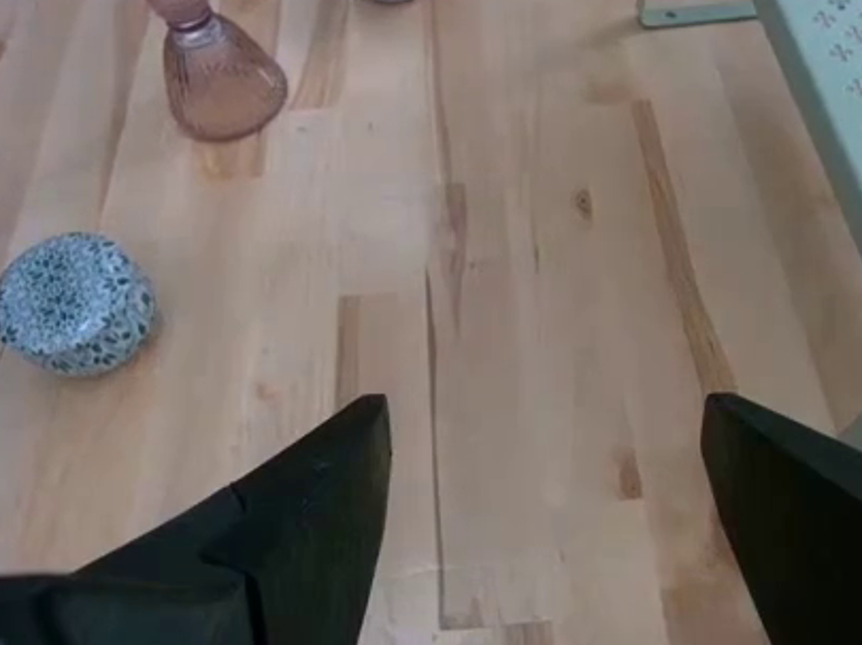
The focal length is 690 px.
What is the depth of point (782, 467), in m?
0.083
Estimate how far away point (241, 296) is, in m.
0.345
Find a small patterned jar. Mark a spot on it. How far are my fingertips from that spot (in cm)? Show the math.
Where the fingertips would meet: at (565, 434), depth ≈ 10.9 cm
Small patterned jar: at (71, 307), depth ≈ 29.8 cm
Ahead = object depth − fingertip depth = 29.8 − 10.9 = 18.9 cm
Right of the fingertips ≈ -19.6 cm
Down from the fingertips ≈ -2.2 cm
Distance = √(ahead² + right² + down²) = √(18.9² + (-19.6)² + (-2.2)²) = 27.3 cm
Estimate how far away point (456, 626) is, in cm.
26.9
